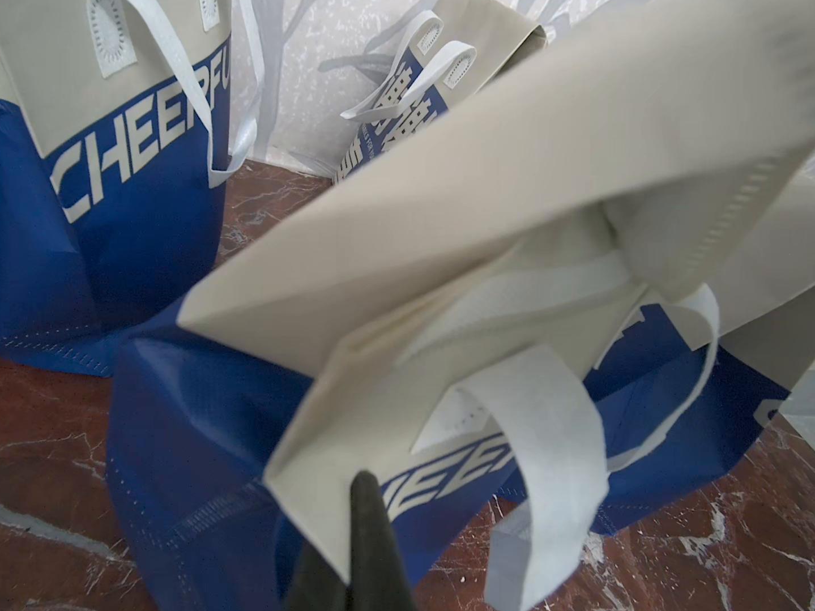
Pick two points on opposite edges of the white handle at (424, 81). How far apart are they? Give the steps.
Actual span ≈ 13.1 cm
Edge pixels: (363, 122), (474, 48)
Span in the image = √((474 − 363)² + (122 − 48)²) = 133 px
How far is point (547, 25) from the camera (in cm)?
51.7
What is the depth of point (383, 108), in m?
0.378
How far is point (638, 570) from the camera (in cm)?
30.9
